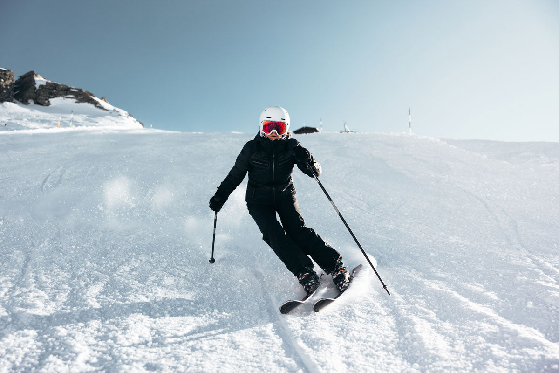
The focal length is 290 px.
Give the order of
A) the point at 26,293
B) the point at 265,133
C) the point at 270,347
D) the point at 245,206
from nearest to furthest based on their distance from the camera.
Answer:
the point at 270,347
the point at 26,293
the point at 265,133
the point at 245,206

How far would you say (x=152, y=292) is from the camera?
8.36 feet

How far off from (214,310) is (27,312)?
4.30ft

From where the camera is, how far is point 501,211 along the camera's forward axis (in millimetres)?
4695

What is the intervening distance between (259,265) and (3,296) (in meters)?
2.19

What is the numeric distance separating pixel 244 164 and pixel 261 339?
1.83 metres

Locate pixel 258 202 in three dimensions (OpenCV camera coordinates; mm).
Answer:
(-235, 173, 3225)

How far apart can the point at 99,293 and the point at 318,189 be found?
424 cm

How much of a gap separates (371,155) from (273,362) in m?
7.02

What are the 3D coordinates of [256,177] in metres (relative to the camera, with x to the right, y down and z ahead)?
(-0.25, -0.10, 3.21)

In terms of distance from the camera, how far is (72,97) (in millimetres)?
49719

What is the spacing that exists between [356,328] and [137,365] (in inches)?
57.4

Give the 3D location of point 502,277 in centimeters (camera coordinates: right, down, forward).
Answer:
(219, 89, 286)

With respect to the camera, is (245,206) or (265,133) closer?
(265,133)

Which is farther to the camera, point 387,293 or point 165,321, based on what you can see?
point 387,293

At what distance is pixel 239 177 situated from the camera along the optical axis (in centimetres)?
338

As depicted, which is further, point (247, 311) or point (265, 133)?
point (265, 133)

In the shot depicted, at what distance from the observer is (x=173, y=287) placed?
268 centimetres

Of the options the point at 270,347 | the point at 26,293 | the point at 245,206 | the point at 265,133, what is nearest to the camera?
the point at 270,347

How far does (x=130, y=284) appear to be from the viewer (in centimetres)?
264

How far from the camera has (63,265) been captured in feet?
9.46

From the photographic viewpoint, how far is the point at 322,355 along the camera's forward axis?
1.84 m

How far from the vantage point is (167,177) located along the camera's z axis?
5902 mm
